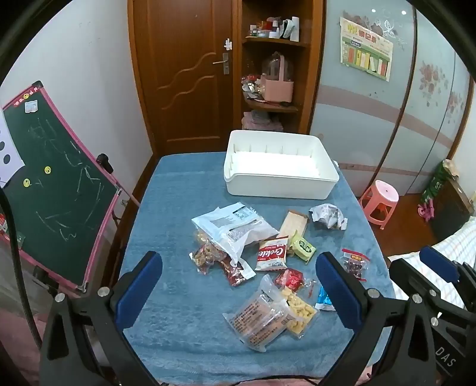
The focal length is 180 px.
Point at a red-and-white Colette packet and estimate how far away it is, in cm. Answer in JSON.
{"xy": [272, 256], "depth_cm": 36.9}
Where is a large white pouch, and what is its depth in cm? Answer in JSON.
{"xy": [232, 226], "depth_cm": 37.6}
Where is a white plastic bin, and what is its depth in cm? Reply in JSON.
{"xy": [279, 190], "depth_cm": 50.2}
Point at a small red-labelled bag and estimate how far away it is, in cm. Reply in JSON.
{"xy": [354, 262], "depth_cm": 36.3}
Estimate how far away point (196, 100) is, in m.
1.414
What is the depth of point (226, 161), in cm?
50.2
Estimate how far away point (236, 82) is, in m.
1.282
